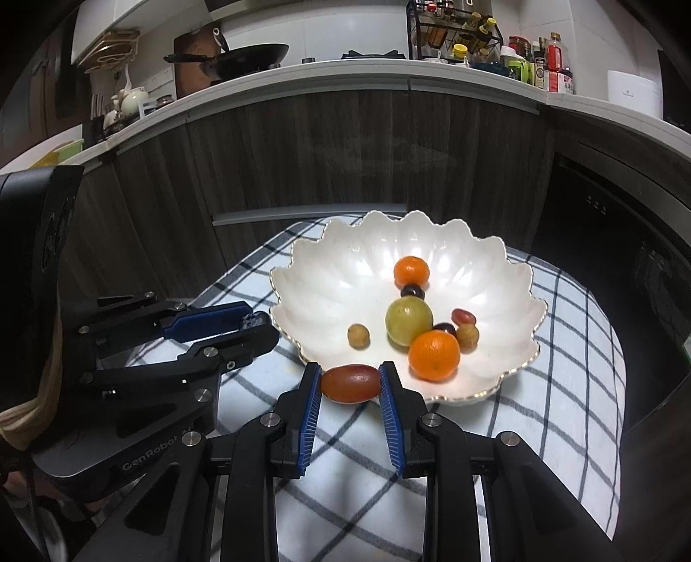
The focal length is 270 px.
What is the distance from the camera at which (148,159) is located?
1.858ft

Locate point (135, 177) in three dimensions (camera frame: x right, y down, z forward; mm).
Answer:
(-713, -403, 603)

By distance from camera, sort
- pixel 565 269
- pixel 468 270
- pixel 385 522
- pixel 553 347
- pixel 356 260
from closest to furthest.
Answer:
pixel 385 522 → pixel 553 347 → pixel 468 270 → pixel 356 260 → pixel 565 269

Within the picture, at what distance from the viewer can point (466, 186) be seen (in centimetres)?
60.9

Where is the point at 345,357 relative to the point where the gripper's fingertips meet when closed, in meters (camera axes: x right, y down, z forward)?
(-0.004, 0.021, 0.127)

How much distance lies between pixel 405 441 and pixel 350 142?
647 millimetres

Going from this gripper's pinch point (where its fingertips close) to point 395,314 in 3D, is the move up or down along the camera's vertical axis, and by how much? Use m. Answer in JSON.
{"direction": "up", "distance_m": 0.021}

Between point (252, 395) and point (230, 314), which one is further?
point (252, 395)

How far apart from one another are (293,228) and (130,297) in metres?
0.366

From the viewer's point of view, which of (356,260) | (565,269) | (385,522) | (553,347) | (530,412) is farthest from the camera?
(565,269)

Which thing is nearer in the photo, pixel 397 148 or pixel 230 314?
pixel 230 314

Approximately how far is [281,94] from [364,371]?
65.3 centimetres

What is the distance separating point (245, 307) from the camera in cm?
16.0

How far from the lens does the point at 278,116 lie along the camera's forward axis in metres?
0.521

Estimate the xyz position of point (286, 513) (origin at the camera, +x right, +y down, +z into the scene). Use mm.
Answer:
(-47, 163, 148)

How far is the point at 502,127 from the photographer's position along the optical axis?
481 millimetres

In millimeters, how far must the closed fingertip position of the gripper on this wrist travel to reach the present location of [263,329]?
53

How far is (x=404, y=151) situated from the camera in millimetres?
569

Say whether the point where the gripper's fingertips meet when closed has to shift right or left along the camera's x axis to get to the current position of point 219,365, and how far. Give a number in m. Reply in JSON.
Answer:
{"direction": "left", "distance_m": 0.060}

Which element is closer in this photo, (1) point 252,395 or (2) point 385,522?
(2) point 385,522

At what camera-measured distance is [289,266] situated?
0.955 ft

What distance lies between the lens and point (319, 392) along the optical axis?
11.0 cm

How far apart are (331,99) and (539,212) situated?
631 millimetres

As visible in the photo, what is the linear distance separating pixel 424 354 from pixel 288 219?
2.010 feet

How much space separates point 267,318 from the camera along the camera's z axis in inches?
6.09

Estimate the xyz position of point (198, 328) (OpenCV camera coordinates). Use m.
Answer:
(-0.088, 0.018, 0.138)

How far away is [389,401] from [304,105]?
652 millimetres
